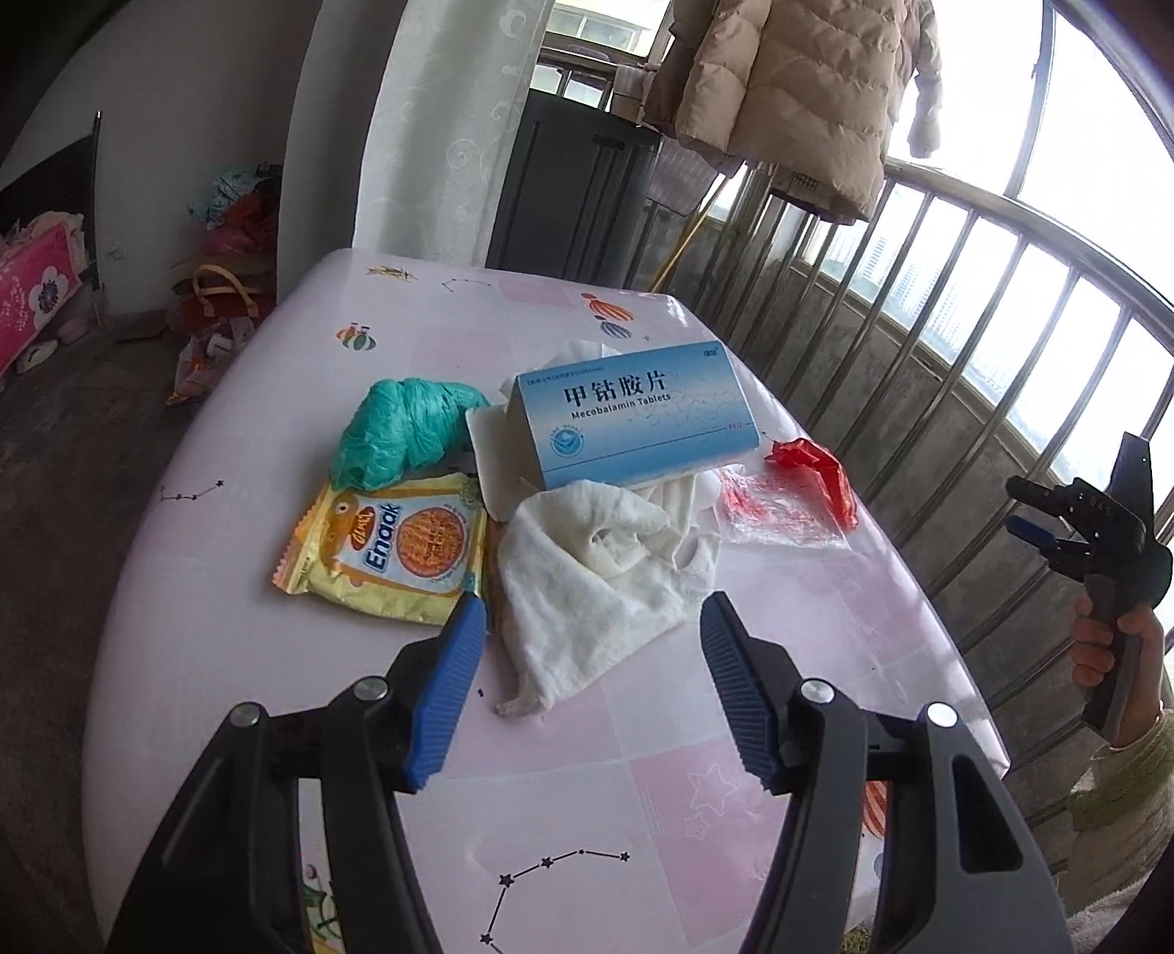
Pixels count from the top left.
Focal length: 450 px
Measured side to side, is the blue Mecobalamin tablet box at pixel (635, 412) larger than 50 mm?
Yes.
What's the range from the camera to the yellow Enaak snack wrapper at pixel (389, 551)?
Depth: 202 mm.
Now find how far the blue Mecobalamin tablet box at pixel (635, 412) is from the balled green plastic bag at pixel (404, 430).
I get 122 mm.
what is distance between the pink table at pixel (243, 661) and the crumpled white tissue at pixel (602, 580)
I'd say 174 mm.
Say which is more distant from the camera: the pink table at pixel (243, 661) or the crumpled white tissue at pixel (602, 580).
My answer is the crumpled white tissue.
